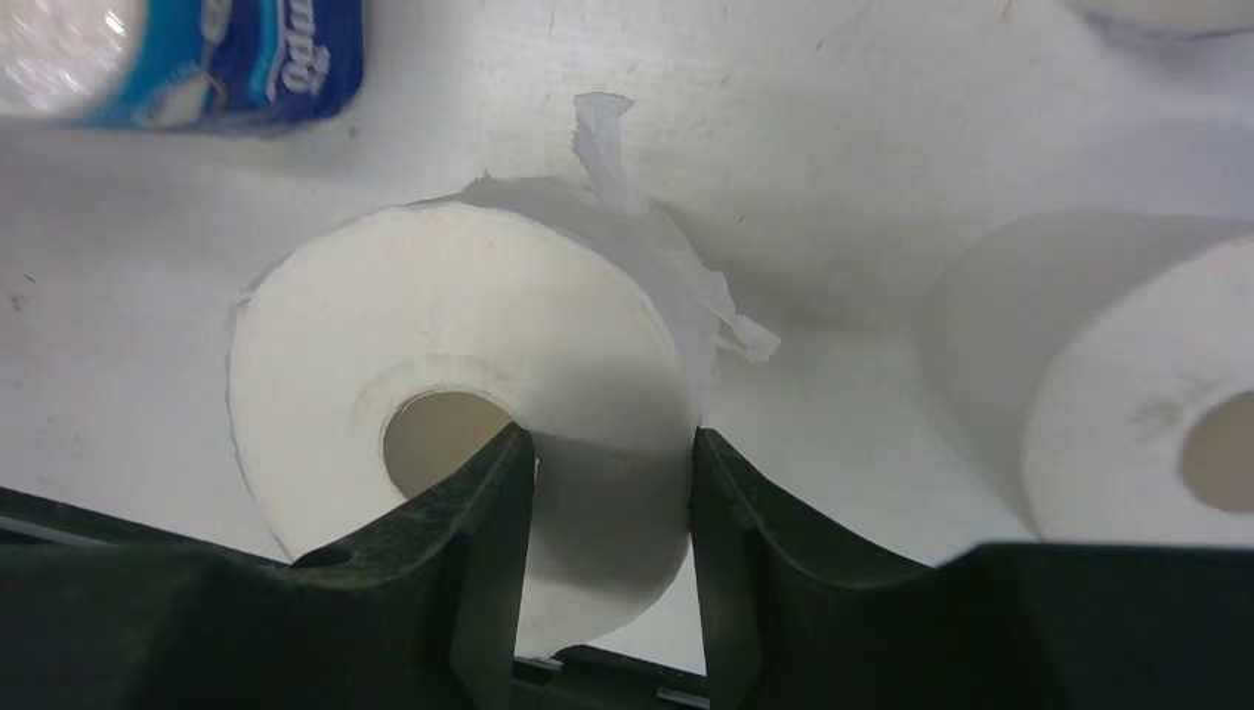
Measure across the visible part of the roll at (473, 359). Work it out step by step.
True span ≈ 10.5 cm
Edges: (394, 209), (616, 628)
Span in the image = √((616 - 394)² + (628 - 209)²) = 474 px
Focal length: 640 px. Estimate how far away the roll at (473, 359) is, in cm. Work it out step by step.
Depth = focal length × true span / span in the image = 640 × 10.5 / 474 = 14.2 cm
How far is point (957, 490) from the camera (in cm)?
28.0
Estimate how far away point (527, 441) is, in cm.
12.8
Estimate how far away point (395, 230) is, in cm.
12.9
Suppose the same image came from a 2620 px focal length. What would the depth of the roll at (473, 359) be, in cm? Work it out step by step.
Depth = focal length × true span / span in the image = 2620 × 10.5 / 474 = 58.0 cm
